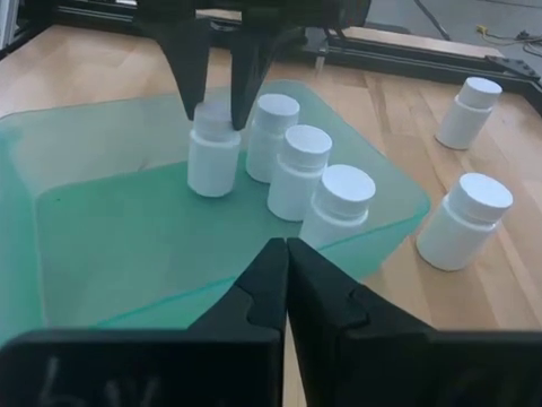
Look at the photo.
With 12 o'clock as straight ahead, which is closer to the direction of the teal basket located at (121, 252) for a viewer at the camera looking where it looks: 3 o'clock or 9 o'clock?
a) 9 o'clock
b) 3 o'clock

a

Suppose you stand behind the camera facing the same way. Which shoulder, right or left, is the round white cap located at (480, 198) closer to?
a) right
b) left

a

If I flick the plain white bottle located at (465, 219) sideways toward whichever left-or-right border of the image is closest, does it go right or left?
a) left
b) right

b

